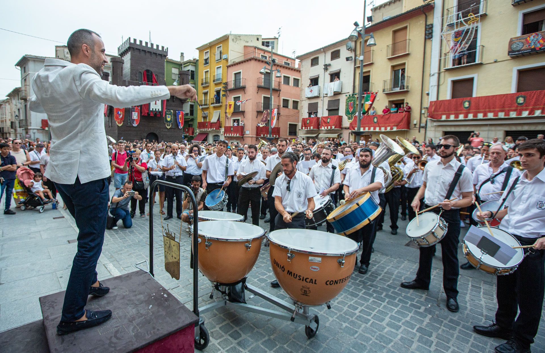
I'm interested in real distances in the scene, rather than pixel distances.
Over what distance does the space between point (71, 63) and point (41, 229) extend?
637cm

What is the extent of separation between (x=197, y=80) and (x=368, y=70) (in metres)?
30.2

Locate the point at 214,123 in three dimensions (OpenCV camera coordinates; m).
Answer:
(-8.41, -7.71, 41.09)

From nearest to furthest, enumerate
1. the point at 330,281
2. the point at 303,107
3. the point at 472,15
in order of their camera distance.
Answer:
the point at 330,281 → the point at 472,15 → the point at 303,107

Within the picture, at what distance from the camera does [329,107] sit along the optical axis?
27.9 m

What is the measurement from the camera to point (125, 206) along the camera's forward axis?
286 inches

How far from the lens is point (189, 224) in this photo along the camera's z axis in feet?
12.3

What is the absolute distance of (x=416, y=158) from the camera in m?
8.45

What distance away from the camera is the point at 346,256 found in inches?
108

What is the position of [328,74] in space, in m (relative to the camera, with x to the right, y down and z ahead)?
(5.59, -10.20, 28.28)

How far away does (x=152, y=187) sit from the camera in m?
3.52

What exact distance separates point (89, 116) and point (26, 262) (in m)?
4.30

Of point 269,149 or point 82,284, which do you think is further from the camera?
point 269,149

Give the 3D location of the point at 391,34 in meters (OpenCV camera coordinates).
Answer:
(9.36, -11.21, 22.34)

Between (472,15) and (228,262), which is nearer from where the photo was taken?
(228,262)

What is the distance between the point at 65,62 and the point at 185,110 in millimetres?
47453

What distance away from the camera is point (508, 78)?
16.4 metres

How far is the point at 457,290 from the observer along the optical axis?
12.9ft

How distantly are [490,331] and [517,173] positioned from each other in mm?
2401

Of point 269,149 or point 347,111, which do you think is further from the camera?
point 347,111

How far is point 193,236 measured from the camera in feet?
9.23

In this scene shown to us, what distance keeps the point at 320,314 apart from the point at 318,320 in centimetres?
54

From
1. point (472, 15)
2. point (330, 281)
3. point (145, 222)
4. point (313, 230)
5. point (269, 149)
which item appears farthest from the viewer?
point (472, 15)
